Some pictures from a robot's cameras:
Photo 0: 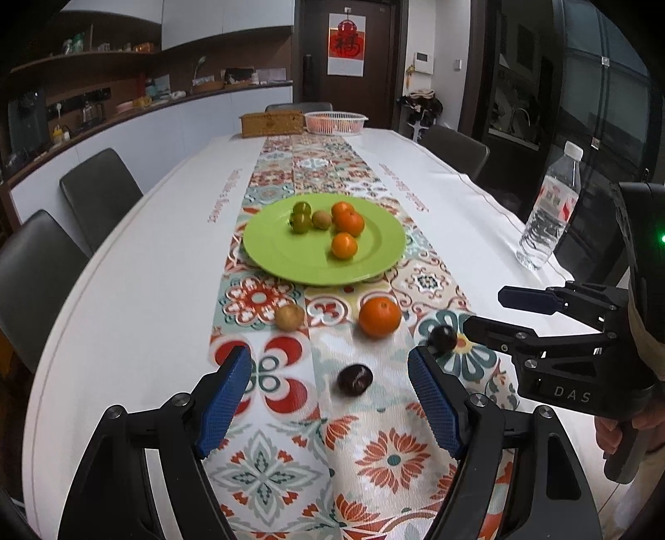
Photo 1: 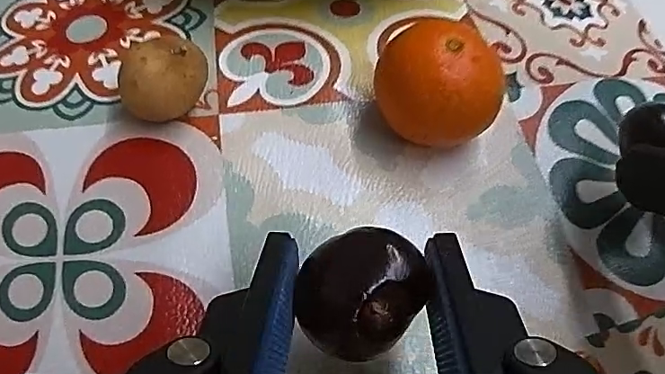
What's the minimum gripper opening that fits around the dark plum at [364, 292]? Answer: The width across the dark plum at [364, 292] works out to 2.4 centimetres.
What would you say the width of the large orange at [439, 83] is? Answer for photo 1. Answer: The true width of the large orange at [439, 83] is 4.0 centimetres.
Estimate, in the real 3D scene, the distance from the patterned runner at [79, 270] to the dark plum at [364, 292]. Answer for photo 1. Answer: In the real scene, the patterned runner at [79, 270] and the dark plum at [364, 292] are separated by 8.5 centimetres, point to point.
